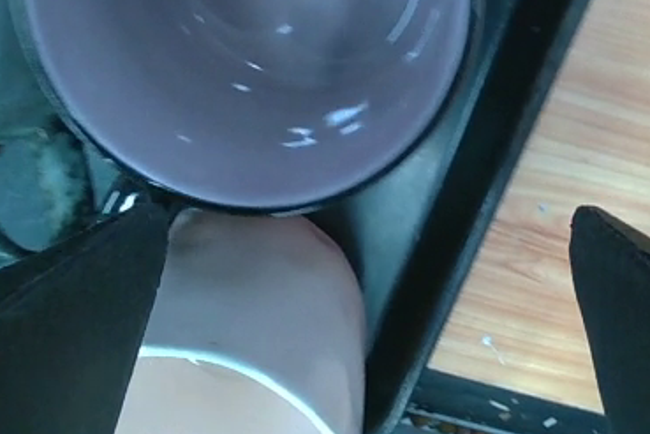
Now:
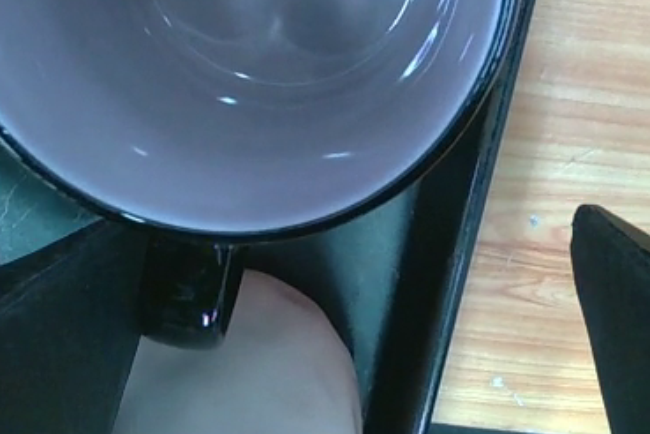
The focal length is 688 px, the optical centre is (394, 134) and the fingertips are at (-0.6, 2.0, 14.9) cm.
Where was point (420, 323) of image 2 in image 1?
[432, 281]
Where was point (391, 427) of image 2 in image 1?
[391, 367]
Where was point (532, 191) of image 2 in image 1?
[545, 183]
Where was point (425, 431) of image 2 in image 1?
[421, 371]
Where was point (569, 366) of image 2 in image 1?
[550, 336]
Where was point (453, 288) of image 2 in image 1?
[466, 255]
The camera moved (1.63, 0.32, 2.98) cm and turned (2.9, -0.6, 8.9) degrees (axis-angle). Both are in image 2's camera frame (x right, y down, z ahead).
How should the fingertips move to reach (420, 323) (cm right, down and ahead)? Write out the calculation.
In image 1: (432, 281)
Lens distortion: small
Corrected for the turn = (432, 281) rotated by (-2.9, 0.6, -8.9) degrees = (465, 309)
Disparity in x = 465 - 420 = 45 px
Pixels from centre = 465 - 394 = 71 px
Depth = (focal length · move right - pixels from centre · move ahead) / disparity = (688 · 1.63 - 71 · 2.98) / 45 = (1121.44 - 211.58) / 45 = 909.86 / 45 = 20.2 cm
Right of the camera = (x - centre x) · depth / focal length = (420 - 394) · 20.2 / 688 = 0.8 cm
Down from the camera = (y - centre y) · depth / focal length = (323 - 134) · 20.2 / 688 = 5.5 cm
From the fingertips = (right, down, depth) - fingertips = (0.8, 5.5, 20.2) - (-0.6, 2.0, 14.9) = (1.4, 3.5, 5.3) cm
Is that point where the fingertips would close? no
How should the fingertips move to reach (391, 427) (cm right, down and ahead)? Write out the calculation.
In image 1: (391, 367)
Lens distortion: small
Corrected for the turn = (391, 367) rotated by (-2.9, 0.6, -8.9) degrees = (438, 403)
Disparity in x = 438 - 391 = 47 px
Pixels from centre = 438 - 394 = 44 px
Depth = (focal length · move right - pixels from centre · move ahead) / disparity = (688 · 1.63 - 44 · 2.98) / 47 = (1121.44 - 131.12) / 47 = 990.32 / 47 = 21.1 cm
Right of the camera = (x - centre x) · depth / focal length = (391 - 394) · 21.1 / 688 = -0.1 cm
Down from the camera = (y - centre y) · depth / focal length = (427 - 134) · 21.1 / 688 = 9.0 cm
From the fingertips = (right, down, depth) - fingertips = (-0.1, 9.0, 21.1) - (-0.6, 2.0, 14.9) = (0.5, 7.0, 6.2) cm
Is that point where the fingertips would close? no
